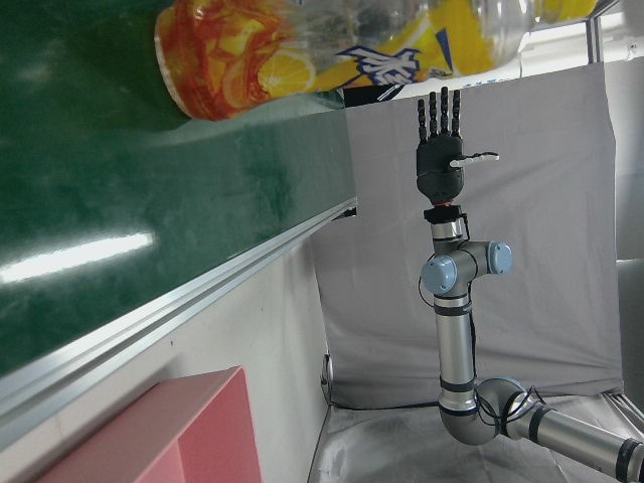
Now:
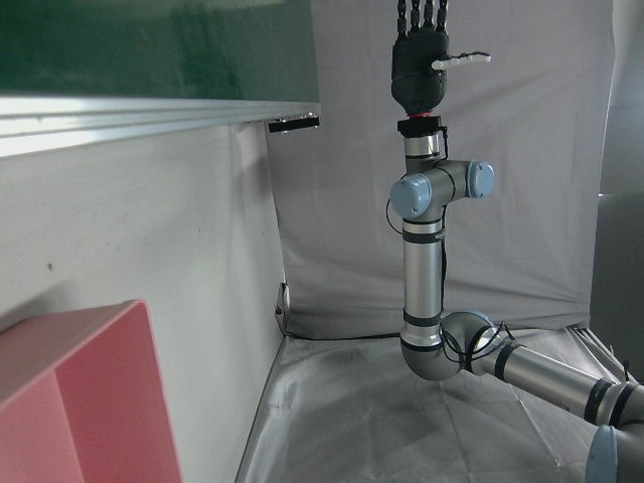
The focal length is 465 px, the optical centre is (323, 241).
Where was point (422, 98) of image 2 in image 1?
[443, 190]
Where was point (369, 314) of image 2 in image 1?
[408, 383]
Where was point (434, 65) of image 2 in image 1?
[452, 164]
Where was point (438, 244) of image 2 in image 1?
[466, 316]
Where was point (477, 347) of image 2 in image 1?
[510, 411]
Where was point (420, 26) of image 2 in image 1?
[438, 133]
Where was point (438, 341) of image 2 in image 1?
[473, 406]
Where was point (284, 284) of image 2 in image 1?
[327, 355]
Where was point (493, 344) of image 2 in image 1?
[524, 408]
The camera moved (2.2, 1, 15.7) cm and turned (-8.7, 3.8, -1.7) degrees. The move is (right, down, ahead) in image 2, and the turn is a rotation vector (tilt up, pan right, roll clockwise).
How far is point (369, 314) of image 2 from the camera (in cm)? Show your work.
In image 1: (408, 383)
Lens distortion: small
Corrected for the turn = (408, 383) rotated by (8.7, -3.8, 1.7) degrees = (371, 310)
Disparity in y = 310 - 314 = -4 px, too small to triangulate
Estimated depth ≈ 144.4 cm
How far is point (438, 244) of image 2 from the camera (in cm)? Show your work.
In image 1: (466, 316)
Lens distortion: small
Corrected for the turn = (466, 316) rotated by (8.7, -3.8, 1.7) degrees = (430, 248)
Disparity in x = 430 - 438 = -8 px, too small to triangulate
Estimated depth ≈ 90.4 cm
